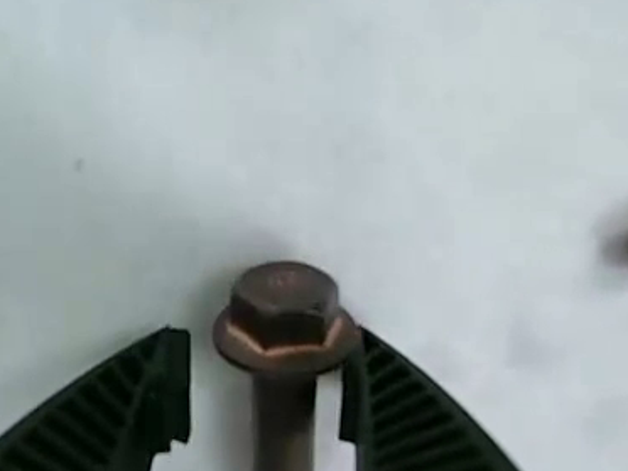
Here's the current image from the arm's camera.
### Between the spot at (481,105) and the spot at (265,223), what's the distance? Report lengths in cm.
3.6 cm

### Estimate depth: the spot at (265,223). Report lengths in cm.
11.7 cm

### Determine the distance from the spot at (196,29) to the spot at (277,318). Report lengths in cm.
4.2 cm

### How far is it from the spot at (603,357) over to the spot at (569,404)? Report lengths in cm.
1.0 cm

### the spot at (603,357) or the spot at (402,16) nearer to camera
The spot at (402,16)

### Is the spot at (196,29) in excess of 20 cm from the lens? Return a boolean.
False

